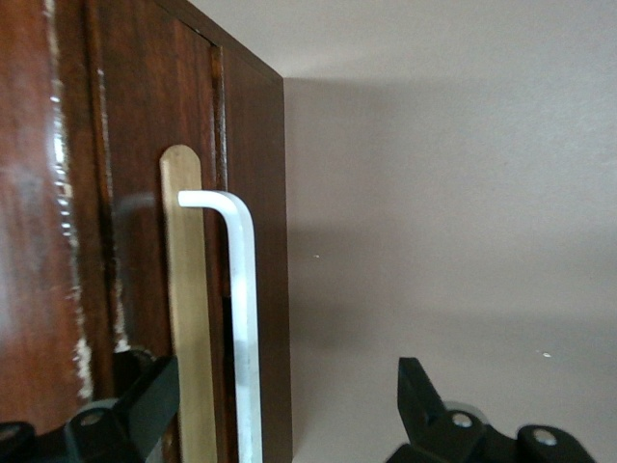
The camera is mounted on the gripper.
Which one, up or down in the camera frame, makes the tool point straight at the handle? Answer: up
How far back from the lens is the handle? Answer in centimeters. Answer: 17
